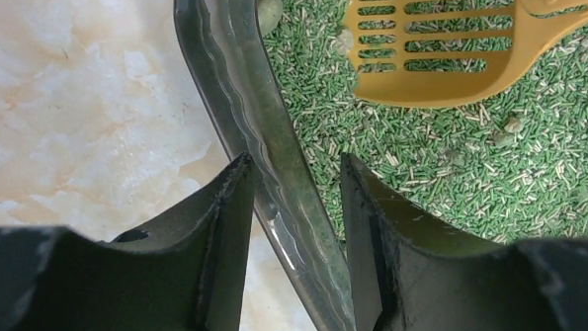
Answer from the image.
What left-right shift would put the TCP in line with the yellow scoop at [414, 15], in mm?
right: 68 millimetres
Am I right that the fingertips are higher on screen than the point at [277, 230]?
yes
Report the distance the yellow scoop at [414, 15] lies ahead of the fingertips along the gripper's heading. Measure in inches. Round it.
roughly 4 inches
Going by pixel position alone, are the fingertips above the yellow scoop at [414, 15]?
no
